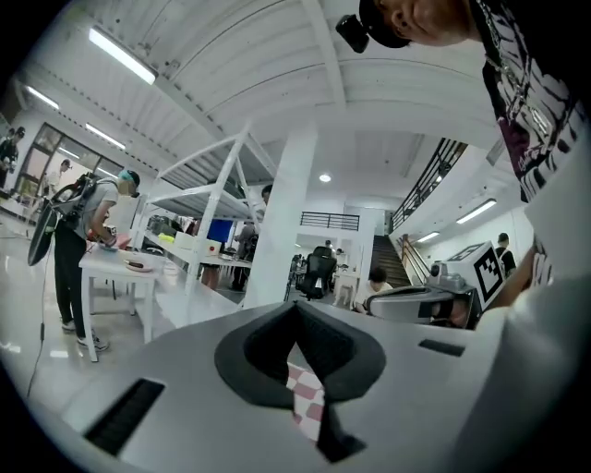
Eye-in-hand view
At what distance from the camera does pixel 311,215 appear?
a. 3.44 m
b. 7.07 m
b
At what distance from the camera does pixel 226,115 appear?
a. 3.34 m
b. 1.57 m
b
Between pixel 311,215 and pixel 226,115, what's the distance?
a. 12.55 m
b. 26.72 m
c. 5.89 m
c
